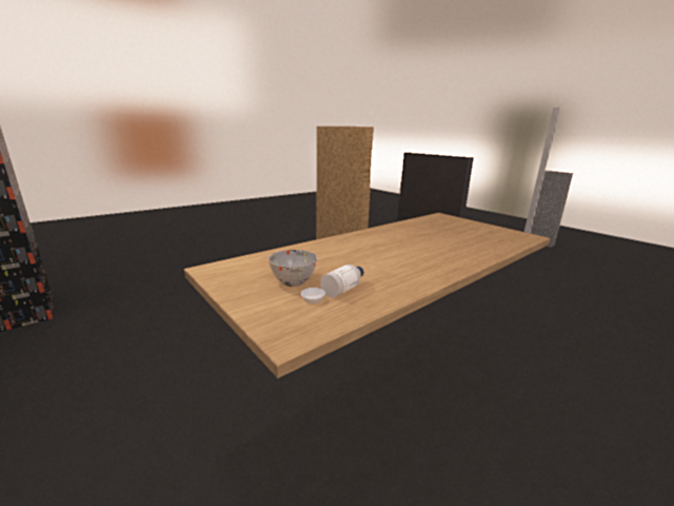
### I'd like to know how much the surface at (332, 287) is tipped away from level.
89 deg

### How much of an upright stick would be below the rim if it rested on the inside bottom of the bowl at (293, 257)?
2.6 inches

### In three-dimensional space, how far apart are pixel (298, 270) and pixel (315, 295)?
2.9 inches

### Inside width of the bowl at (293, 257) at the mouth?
4.8 inches

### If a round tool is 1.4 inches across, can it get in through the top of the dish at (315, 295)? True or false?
True

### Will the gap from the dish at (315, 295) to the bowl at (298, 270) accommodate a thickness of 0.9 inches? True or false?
True

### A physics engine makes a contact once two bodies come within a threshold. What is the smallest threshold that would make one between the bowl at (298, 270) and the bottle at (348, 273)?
1.6 inches

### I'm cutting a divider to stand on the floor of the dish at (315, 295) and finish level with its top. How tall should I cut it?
0.5 inches

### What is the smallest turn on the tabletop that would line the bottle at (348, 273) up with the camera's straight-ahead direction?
39 deg

